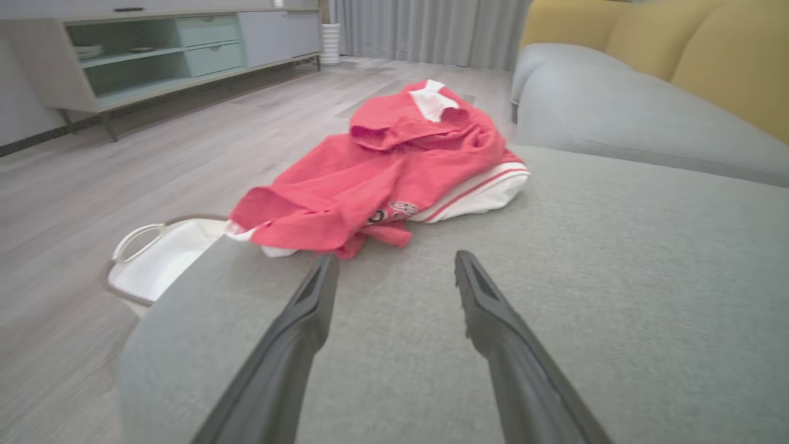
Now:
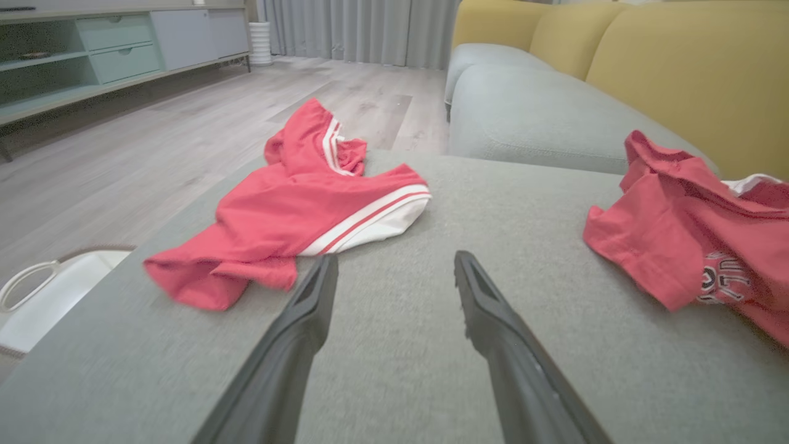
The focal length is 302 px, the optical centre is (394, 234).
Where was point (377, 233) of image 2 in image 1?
[479, 205]
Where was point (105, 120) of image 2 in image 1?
[194, 110]
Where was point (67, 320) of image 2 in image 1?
[208, 258]
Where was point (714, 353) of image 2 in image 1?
out of view
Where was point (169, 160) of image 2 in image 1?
[249, 147]
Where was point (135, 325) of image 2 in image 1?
[270, 265]
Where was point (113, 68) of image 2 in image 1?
[204, 63]
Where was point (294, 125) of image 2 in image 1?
[394, 107]
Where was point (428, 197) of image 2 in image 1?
[527, 174]
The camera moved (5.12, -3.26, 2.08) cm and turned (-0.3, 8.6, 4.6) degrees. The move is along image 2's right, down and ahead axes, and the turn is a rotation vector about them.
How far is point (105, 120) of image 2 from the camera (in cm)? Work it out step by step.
In image 1: (194, 110)
Lens distortion: too large to triangulate
Estimated depth: about 156.6 cm
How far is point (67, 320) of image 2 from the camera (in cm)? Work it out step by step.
In image 1: (208, 258)
Lens distortion: too large to triangulate
Estimated depth: about 22.1 cm
